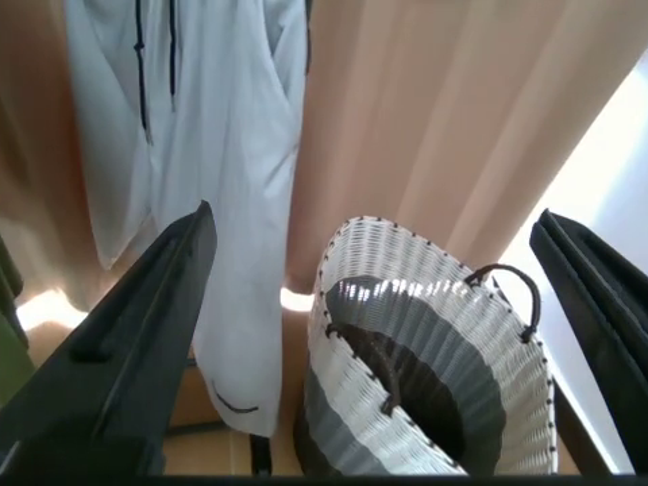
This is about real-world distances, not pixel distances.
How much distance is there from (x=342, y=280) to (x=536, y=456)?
45.3 centimetres

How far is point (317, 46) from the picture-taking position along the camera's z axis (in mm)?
777

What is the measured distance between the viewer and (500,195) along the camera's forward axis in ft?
3.78

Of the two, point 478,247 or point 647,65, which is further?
point 478,247

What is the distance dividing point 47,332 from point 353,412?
2.637ft

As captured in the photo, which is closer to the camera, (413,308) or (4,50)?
(4,50)

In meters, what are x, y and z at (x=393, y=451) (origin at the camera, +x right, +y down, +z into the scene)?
(0.100, 0.300, 0.629)

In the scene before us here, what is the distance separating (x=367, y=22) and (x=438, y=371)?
75.6 cm

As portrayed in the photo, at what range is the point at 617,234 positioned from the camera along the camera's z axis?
936mm

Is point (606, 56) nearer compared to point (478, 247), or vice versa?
point (606, 56)

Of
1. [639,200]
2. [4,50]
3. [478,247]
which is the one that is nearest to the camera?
[4,50]

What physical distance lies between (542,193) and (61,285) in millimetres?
1238

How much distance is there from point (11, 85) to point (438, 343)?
3.020 feet

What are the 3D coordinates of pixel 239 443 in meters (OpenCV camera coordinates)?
(-0.178, 0.424, 0.937)

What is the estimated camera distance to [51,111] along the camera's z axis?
28.66 inches

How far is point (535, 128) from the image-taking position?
100.5 centimetres

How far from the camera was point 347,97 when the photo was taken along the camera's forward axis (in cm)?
87.6

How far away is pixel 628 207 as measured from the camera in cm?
91.2

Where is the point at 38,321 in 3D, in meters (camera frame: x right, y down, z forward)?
(-0.663, 0.184, 1.050)

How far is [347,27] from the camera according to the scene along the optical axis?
0.77 metres

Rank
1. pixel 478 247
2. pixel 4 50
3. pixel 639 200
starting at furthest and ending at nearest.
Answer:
pixel 478 247 > pixel 639 200 > pixel 4 50

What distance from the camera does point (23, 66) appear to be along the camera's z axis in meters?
0.67

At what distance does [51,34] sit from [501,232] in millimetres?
1136
